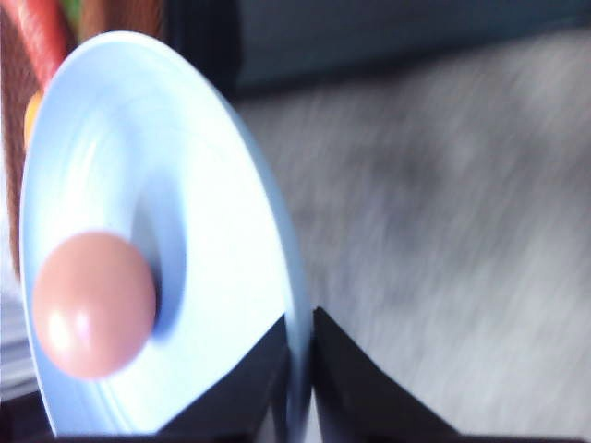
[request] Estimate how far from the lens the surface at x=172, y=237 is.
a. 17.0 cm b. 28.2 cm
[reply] a. 17.0 cm
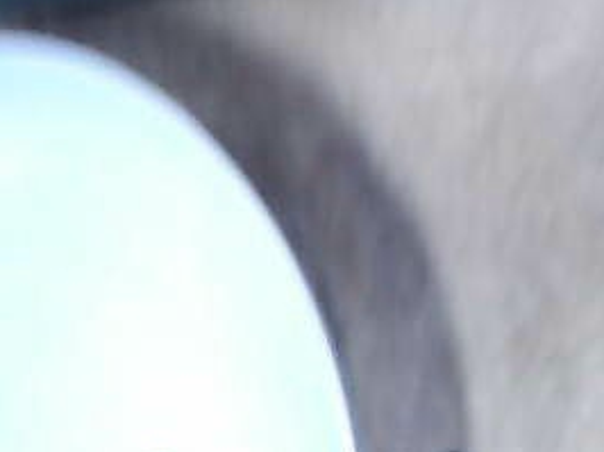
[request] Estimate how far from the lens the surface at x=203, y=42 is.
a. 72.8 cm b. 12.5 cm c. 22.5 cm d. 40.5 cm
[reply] c. 22.5 cm
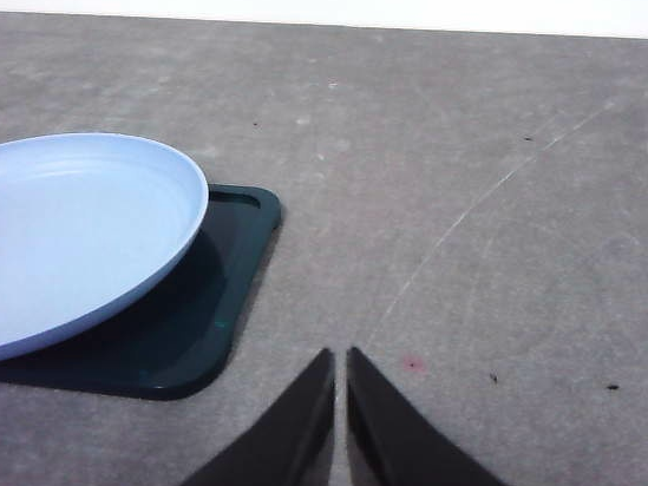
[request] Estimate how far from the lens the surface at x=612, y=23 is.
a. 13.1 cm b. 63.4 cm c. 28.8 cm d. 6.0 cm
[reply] b. 63.4 cm
